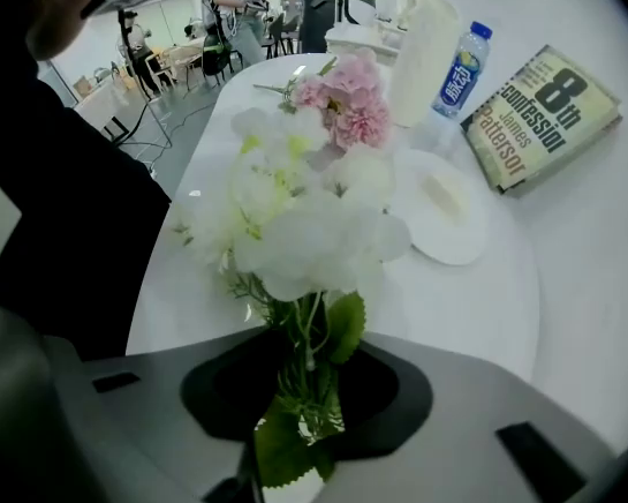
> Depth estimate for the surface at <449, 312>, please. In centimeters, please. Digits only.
14.7
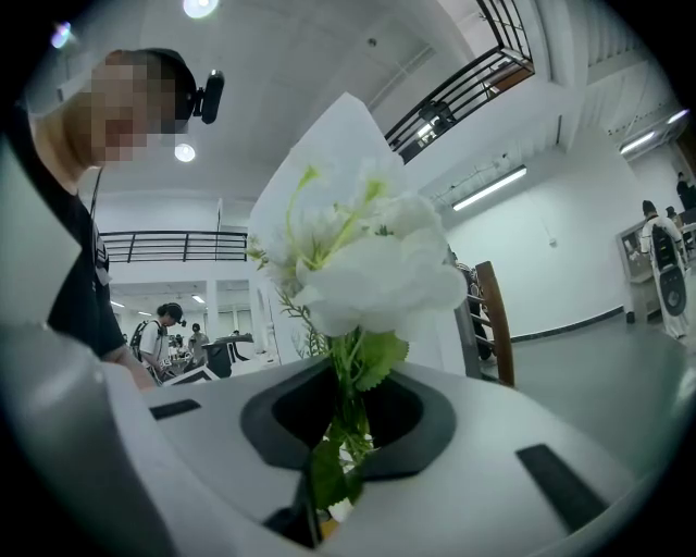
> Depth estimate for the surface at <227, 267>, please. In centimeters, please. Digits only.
330.1
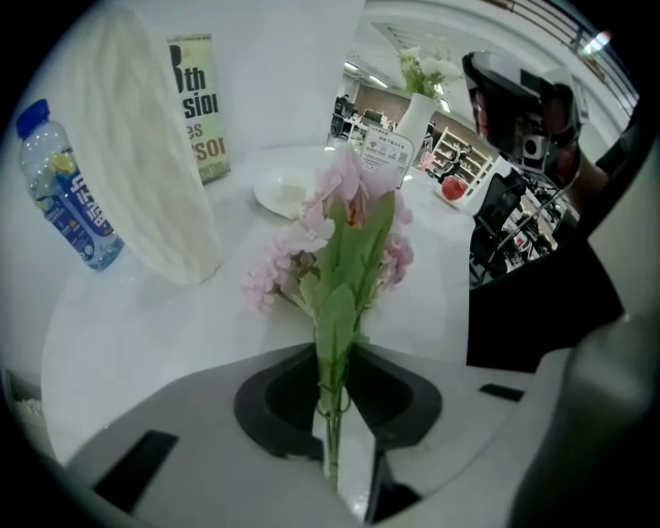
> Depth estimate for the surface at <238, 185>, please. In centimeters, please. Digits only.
21.9
